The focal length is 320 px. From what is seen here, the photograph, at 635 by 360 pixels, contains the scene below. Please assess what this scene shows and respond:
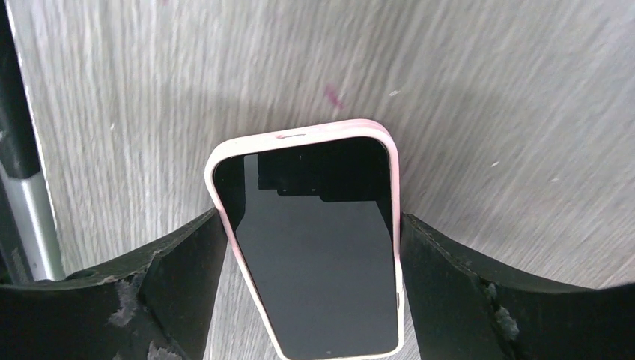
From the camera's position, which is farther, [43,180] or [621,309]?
[43,180]

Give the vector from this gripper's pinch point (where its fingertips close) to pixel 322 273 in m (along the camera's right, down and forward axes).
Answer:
(0.004, 0.026, 0.002)

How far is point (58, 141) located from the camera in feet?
0.44

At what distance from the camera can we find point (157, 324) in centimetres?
7.9

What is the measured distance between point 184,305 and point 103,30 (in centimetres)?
9.6

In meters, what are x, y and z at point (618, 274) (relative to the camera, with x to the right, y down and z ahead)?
(0.162, 0.050, 0.174)

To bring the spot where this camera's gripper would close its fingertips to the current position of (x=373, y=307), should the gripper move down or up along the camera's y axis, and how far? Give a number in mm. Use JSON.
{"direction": "down", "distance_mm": 46}

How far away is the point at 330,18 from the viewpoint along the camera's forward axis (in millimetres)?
108

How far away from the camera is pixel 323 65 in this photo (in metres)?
0.12

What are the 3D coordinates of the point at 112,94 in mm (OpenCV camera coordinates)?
(-79, -33, 123)

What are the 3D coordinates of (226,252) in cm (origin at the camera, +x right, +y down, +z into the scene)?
(-4.8, 3.7, 16.6)

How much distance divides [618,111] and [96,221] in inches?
9.15

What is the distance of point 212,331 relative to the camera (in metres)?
0.20

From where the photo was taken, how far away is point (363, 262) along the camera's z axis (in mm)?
147

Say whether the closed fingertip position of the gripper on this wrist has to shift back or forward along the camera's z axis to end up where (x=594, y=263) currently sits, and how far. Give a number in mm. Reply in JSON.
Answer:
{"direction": "forward", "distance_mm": 20}

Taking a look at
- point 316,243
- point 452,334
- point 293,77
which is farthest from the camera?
point 316,243

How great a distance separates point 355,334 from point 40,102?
177 mm

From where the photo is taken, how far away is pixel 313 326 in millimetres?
171

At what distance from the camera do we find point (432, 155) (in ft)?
0.45

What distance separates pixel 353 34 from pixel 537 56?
6.6 cm

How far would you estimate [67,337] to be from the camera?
0.06 metres

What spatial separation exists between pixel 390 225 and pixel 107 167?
12.5 cm

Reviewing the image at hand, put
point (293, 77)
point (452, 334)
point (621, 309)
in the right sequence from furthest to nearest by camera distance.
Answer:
1. point (293, 77)
2. point (452, 334)
3. point (621, 309)

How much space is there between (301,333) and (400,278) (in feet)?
0.21

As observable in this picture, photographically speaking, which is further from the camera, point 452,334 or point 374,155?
point 374,155

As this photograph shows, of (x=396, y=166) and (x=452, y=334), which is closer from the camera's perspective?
(x=452, y=334)

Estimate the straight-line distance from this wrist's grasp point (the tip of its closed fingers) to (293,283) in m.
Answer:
0.03
